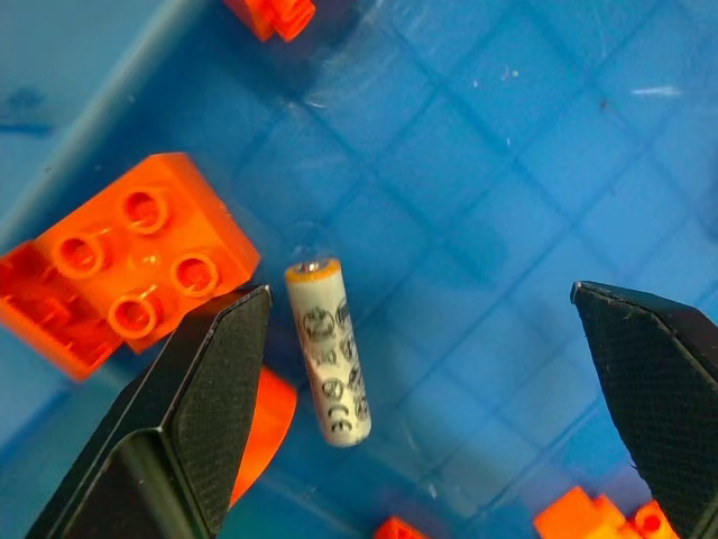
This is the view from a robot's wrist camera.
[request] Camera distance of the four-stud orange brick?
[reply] The four-stud orange brick is at a depth of 3.5 inches.
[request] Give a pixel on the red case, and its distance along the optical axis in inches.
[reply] This image doesn't seem to have a red case in it.
